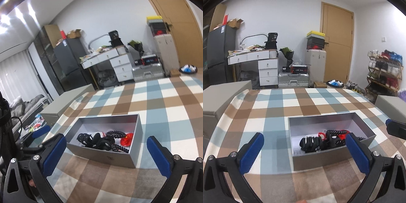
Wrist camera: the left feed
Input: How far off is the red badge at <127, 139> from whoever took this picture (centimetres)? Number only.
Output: 21.2
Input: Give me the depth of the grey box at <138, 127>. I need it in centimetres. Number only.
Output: 17.5
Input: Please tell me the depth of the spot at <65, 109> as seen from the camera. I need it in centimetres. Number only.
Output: 53.3
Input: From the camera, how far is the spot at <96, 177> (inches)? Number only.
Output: 6.4
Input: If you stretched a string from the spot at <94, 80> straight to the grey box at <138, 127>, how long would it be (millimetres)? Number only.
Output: 2031
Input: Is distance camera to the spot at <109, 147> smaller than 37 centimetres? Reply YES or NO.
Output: YES
